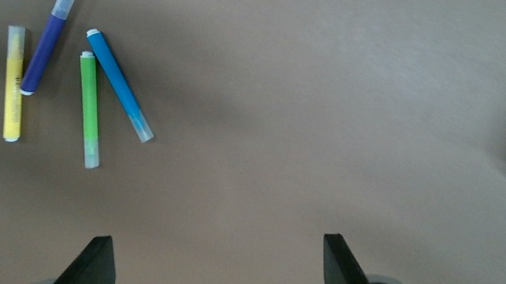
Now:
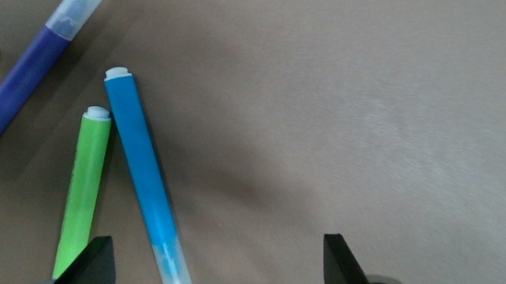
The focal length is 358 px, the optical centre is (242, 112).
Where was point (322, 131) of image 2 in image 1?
[200, 45]
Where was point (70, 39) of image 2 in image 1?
[65, 18]
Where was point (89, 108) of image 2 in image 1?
[82, 52]
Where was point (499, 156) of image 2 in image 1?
[293, 43]
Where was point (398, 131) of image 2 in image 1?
[239, 38]
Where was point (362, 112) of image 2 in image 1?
[219, 31]
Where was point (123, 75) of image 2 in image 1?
[95, 32]
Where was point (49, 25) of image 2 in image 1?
[53, 13]
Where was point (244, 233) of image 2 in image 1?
[173, 104]
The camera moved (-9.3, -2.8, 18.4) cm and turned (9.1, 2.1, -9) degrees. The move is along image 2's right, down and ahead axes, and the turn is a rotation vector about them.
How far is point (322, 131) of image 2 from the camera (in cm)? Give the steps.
Match in image 1: (200, 45)
Lens distortion: small
With the camera's turn undone = (200, 45) rotated by (-9.1, -2.1, 9) degrees = (194, 96)
Disparity in x = 194 − 322 = -128 px
Pixels from centre = 194 − 242 = -48 px
Depth = (focal length × move right − pixels from centre × move ahead) ÷ disparity = (358 × (-9.3) − (-48) × 18.4) ÷ (-128) = (-3329.4 − (-883.2)) ÷ (-128) = -2446.2 ÷ (-128) = 19.1 cm
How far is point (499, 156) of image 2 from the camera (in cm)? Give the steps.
Match in image 1: (293, 43)
Lens distortion: small
With the camera's turn undone = (293, 43) rotated by (-9.1, -2.1, 9) degrees = (285, 108)
Disparity in x = 285 − 499 = -214 px
Pixels from centre = 285 − 242 = 43 px
Depth = (focal length × move right − pixels from centre × move ahead) ÷ disparity = (358 × (-9.3) − 43 × 18.4) ÷ (-214) = (-3329.4 − 791.2) ÷ (-214) = -4120.6 ÷ (-214) = 19.3 cm
